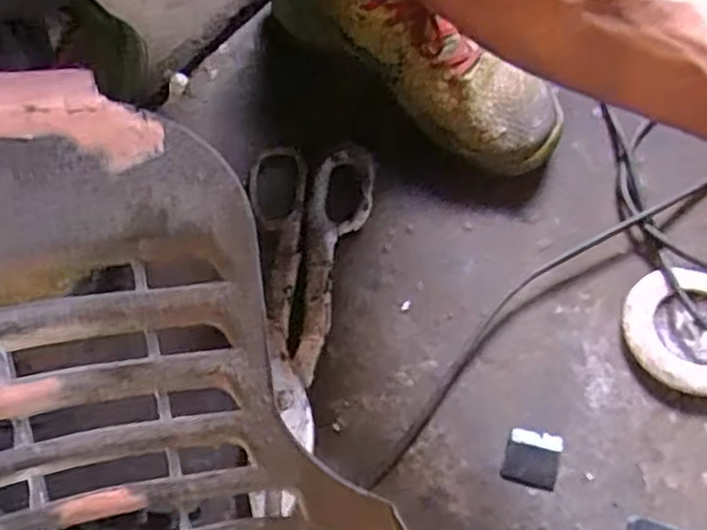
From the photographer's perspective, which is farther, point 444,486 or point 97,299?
point 444,486

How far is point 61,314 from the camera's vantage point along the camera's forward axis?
10.82 inches

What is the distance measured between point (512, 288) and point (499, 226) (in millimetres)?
53

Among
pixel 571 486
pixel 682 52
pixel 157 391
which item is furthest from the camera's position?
pixel 571 486

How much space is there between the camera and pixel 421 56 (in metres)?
0.532

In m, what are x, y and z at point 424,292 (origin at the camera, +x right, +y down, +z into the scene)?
(0.052, 0.020, 0.534)

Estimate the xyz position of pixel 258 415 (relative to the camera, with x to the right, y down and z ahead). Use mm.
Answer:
(-39, 63, 304)

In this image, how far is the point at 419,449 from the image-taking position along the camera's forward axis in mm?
486

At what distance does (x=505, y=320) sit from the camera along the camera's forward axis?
523 mm

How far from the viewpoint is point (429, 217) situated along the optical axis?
1.844 feet

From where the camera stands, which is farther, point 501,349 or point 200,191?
point 501,349

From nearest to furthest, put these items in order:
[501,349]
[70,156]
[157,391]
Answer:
[70,156] < [157,391] < [501,349]

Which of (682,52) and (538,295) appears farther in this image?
(538,295)

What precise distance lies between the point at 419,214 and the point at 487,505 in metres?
0.218

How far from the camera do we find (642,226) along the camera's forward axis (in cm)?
53.8

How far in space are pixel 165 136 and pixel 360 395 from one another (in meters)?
0.285

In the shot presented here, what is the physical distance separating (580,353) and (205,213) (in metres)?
0.330

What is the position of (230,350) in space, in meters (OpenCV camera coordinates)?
(-0.050, 0.034, 0.295)

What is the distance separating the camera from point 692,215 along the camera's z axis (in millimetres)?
564

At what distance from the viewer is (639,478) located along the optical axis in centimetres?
46.8

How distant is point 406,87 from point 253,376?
314 mm

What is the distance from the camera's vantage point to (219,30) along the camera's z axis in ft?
2.121

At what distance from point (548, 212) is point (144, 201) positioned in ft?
1.188
